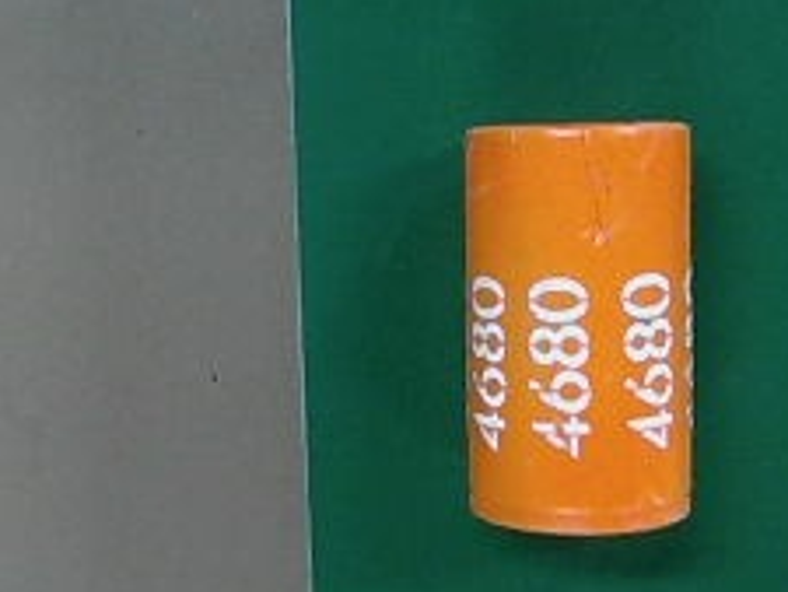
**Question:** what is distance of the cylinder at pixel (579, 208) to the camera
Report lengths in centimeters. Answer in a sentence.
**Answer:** The camera is separated from the cylinder at pixel (579, 208) by 32.5 cm.

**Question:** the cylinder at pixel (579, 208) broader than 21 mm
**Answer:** Yes.

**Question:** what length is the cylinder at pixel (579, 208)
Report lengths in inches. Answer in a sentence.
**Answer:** The overall length of the cylinder at pixel (579, 208) works out to 3.3 in.

